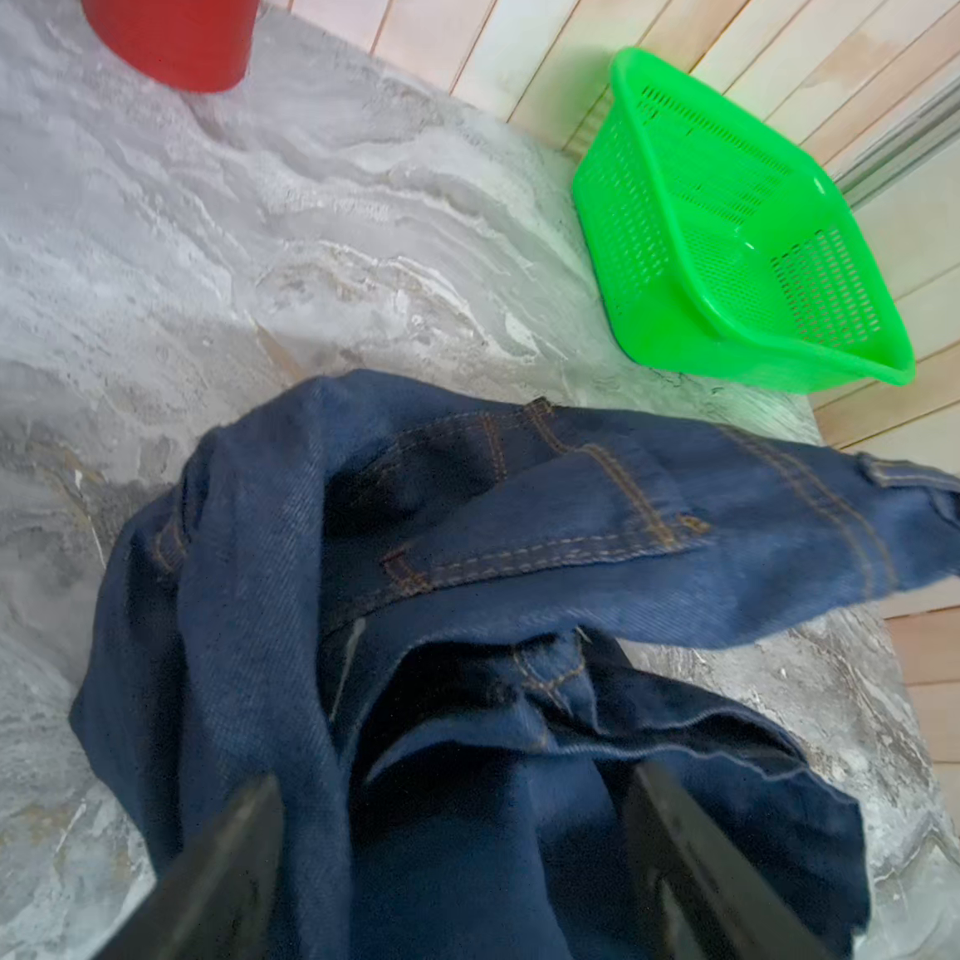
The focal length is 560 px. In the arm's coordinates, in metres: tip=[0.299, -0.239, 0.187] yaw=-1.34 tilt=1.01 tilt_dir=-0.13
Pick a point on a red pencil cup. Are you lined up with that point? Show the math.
Red pencil cup: pixel (172, 17)
Where the gripper would land, going straight down: (234, 784)
Gap right in the picture ~ -0.096 m
Gap up in the picture ~ 0.344 m
Picture right, in the arm's axes = (cos(yaw), sin(yaw)) = (cos(-1.34), sin(-1.34)) = (0.229, -0.973)
Picture up, in the arm's axes = (-sin(yaw), cos(yaw)) = (0.973, 0.229)
Move = gap right * picture right + gap up * picture up = -0.096 * (0.229, -0.973) + 0.344 * (0.973, 0.229) = (0.313, 0.172) m
New position = tip + move = (0.299, -0.239) + (0.313, 0.172) = (0.612, -0.067) m
Distance to move = sqrt(0.313**2 + 0.172**2) = 0.357 m
Lined up (within 0.02 m)? 0.357 >= 0.02, so no
